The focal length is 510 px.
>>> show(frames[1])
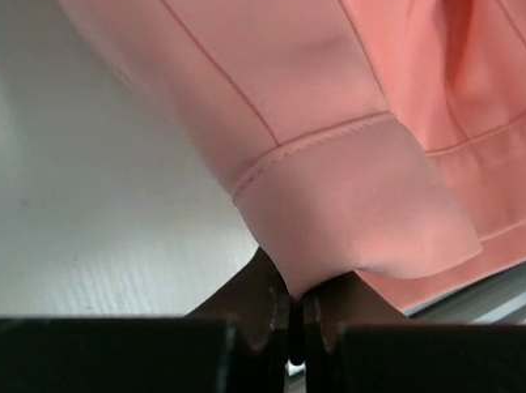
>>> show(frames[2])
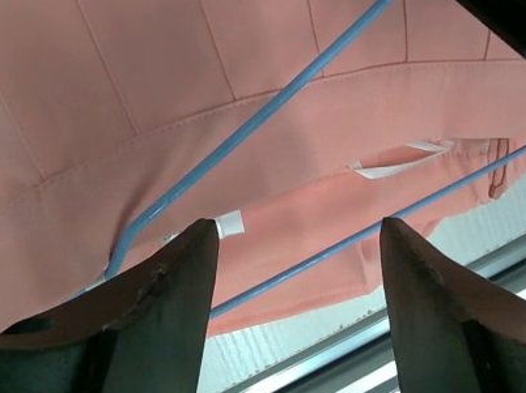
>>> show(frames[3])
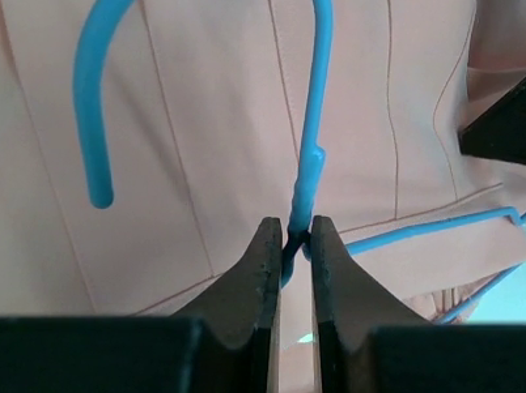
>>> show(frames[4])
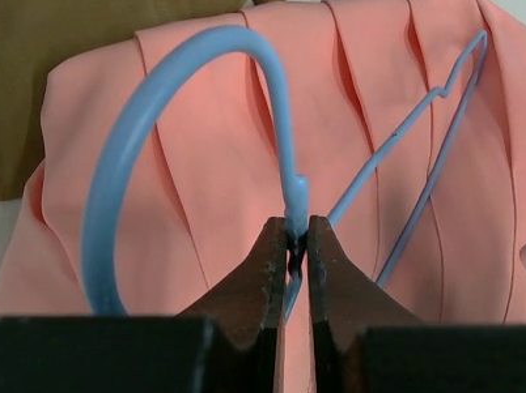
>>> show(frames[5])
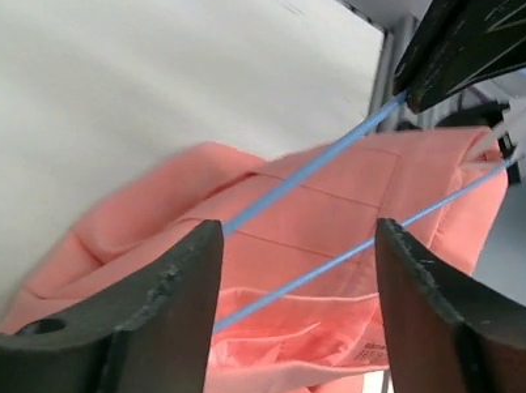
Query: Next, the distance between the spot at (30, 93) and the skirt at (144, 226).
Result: 147 millimetres.
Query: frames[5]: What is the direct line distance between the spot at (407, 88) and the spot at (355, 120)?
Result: 412 millimetres.
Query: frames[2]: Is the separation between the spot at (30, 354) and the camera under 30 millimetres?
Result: No.
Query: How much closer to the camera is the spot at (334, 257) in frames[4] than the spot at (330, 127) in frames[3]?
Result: 121 millimetres.
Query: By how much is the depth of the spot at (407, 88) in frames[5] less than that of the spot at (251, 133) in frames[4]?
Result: 50 millimetres.
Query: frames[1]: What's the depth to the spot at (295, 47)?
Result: 118 millimetres.
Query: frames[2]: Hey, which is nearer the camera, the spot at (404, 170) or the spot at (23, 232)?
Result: The spot at (23, 232).
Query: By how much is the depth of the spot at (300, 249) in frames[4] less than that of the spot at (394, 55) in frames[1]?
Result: 81 millimetres.
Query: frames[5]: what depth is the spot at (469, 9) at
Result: 169 millimetres.
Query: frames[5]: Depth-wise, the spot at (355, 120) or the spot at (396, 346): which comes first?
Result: The spot at (396, 346).
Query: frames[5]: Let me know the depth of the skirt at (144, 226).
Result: 411 millimetres.
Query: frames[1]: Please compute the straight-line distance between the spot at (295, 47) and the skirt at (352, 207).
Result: 40 millimetres.
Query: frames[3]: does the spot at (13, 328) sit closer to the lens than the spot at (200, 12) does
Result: Yes.
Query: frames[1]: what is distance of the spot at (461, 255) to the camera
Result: 128 millimetres.
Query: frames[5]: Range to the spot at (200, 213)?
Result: 378 millimetres.
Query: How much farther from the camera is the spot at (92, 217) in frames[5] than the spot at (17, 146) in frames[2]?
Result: 178 millimetres.
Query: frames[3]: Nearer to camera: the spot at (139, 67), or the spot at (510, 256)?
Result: The spot at (139, 67).
